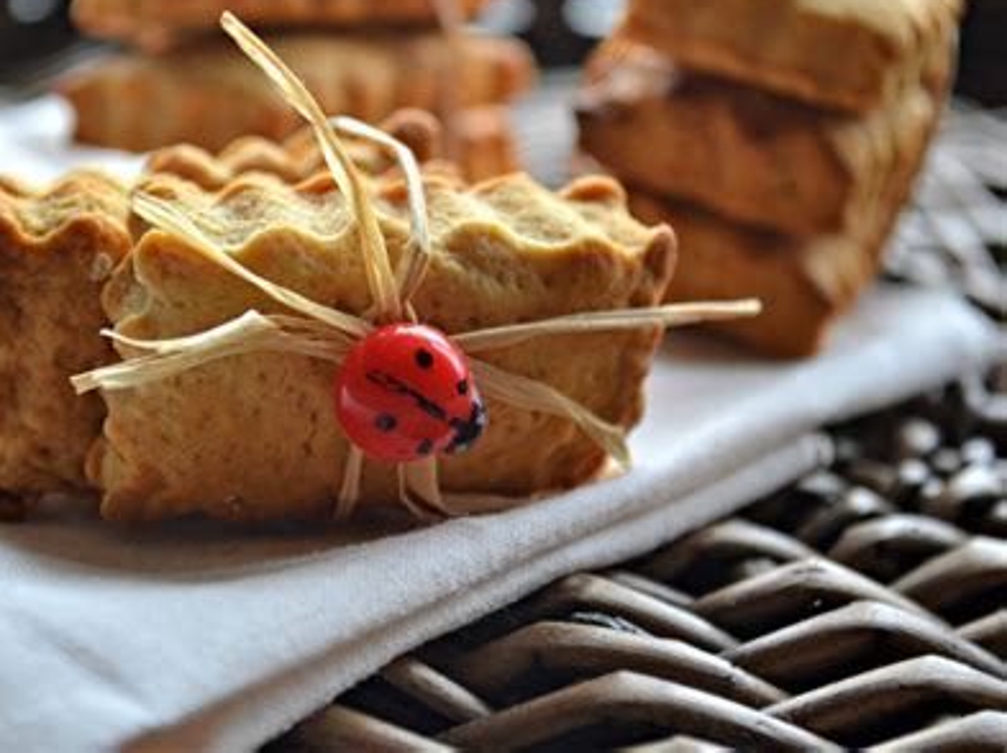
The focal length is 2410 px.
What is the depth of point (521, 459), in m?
0.31
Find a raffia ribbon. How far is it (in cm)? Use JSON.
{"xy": [385, 295], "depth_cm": 28.9}
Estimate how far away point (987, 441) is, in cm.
38.1
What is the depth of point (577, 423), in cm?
30.7
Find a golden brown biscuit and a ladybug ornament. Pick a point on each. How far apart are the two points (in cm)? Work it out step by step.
Golden brown biscuit: at (290, 398), depth ≈ 29.2 cm
Ladybug ornament: at (408, 395), depth ≈ 28.2 cm
Offset across the image ≈ 1.4 cm
Depth offset = 29.2 − 28.2 = 1.0 cm
Total distance = √(offset across the image² + depth offset²) = √(1.4² + 1.0²) = 1.7 cm
